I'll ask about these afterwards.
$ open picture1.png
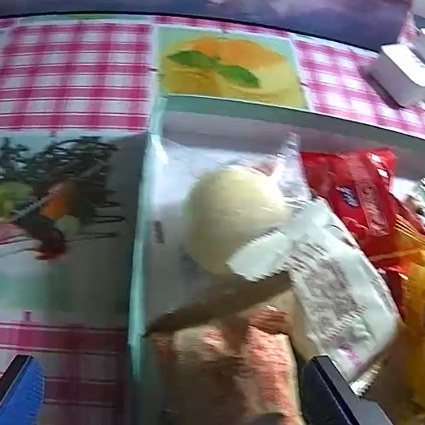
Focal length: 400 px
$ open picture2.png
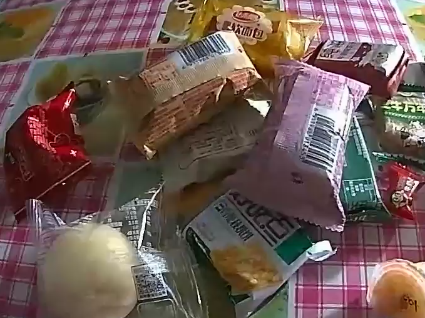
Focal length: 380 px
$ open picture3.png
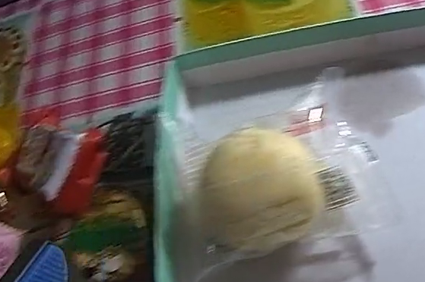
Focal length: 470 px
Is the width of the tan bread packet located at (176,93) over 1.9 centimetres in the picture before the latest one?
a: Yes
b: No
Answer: a
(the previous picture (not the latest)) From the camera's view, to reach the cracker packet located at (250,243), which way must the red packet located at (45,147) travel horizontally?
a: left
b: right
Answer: b
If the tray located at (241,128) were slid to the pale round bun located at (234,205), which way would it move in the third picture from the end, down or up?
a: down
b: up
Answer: a
